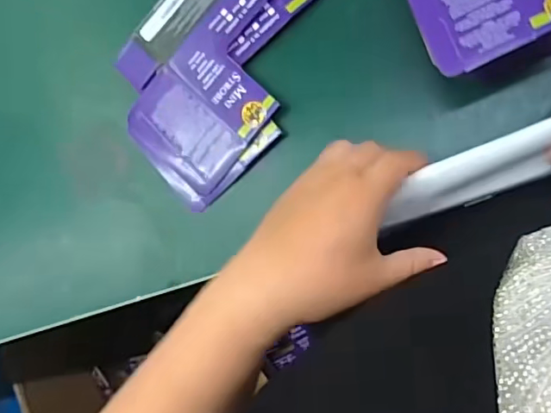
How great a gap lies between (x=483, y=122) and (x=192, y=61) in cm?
22.5

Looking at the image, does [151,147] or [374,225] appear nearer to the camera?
[374,225]

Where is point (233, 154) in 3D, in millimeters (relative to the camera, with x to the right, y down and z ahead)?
(-29, -40, 410)

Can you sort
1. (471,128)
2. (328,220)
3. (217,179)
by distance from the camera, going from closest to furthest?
(328,220)
(471,128)
(217,179)

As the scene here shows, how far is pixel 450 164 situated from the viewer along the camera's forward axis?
32.8 centimetres

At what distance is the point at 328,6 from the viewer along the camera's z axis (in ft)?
1.29

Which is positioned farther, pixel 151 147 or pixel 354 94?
pixel 151 147

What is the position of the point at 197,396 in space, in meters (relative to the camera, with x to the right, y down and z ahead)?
(-0.039, 0.101, 0.303)

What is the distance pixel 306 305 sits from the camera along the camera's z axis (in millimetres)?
296

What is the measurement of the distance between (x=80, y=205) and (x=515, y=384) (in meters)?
0.39

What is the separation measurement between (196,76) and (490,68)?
220 mm

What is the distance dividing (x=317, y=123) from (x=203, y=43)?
0.11m

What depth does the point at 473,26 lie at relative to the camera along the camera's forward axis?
0.29 m

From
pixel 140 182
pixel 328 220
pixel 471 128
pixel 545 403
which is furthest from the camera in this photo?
pixel 140 182

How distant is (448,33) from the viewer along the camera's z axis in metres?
0.30

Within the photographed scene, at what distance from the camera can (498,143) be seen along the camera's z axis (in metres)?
0.32

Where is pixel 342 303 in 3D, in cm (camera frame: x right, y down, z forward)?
(3.9, 5.5, 30.0)

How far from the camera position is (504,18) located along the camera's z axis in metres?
0.28

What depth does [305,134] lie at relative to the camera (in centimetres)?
41.1

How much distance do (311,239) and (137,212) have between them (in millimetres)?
207

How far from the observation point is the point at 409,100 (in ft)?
1.26

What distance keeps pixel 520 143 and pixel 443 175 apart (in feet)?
0.17
